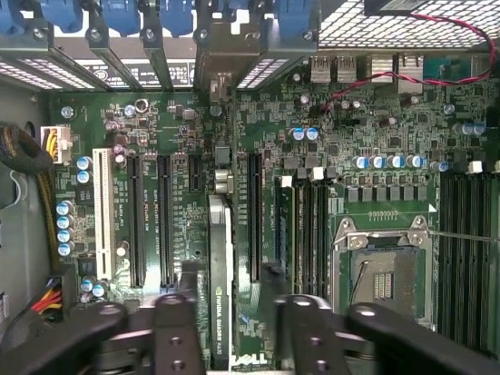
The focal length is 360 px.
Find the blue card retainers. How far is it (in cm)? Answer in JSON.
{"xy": [125, 13], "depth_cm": 12.2}
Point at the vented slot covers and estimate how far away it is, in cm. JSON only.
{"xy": [11, 71], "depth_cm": 16.7}
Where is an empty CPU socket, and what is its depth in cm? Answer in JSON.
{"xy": [383, 276], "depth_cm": 25.9}
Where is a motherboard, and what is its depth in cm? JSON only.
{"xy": [198, 175], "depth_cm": 24.5}
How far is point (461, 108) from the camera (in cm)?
25.9
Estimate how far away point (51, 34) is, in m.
0.13
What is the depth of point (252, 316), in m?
0.25
